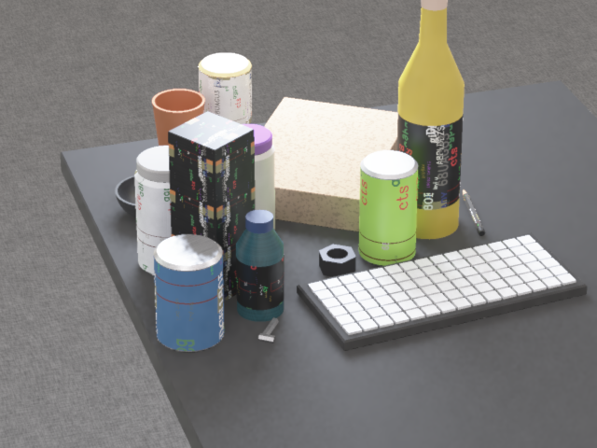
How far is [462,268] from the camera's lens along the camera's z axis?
8.071 feet

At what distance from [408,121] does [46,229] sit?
1.779 metres

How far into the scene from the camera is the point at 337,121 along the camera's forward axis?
2.718 metres

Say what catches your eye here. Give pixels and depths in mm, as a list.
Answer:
- bottle (433, 123): 2473 mm

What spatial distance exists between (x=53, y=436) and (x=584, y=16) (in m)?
1.997

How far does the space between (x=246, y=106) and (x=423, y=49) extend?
32.1 cm

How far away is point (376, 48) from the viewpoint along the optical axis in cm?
486.6

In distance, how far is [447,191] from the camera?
2524 mm

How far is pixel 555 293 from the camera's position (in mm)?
2419

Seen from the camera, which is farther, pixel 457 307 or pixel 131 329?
pixel 131 329

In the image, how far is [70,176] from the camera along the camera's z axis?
2.695 m

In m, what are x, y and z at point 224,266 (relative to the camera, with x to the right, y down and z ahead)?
(-0.083, 0.047, 2.403)

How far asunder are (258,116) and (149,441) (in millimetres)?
1194

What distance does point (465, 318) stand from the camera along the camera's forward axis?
2.383 metres

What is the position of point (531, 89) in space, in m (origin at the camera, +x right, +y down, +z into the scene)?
(0.313, -0.181, 2.899)

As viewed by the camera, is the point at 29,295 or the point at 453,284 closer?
the point at 453,284

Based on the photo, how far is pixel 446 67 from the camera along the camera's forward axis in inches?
96.75

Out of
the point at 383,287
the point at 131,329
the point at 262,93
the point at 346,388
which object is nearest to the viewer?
the point at 346,388
